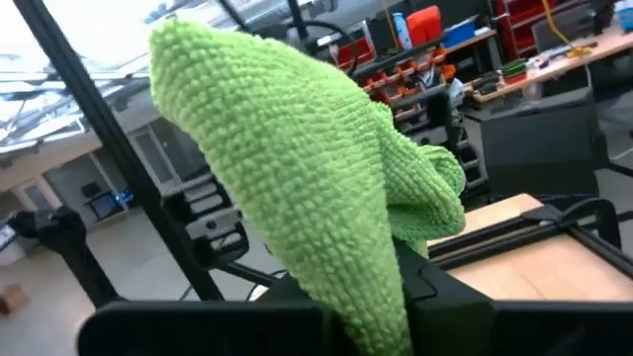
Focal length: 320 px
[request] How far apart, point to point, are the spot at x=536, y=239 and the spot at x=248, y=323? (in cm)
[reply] 74.1 centimeters
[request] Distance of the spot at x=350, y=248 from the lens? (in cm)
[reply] 6.2 centimeters
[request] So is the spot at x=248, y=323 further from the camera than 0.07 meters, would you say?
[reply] no
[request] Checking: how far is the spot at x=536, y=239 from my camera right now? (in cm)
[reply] 62.4 centimeters
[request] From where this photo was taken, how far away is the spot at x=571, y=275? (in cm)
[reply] 52.3 centimeters
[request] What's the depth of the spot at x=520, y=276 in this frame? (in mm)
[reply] 565 millimeters
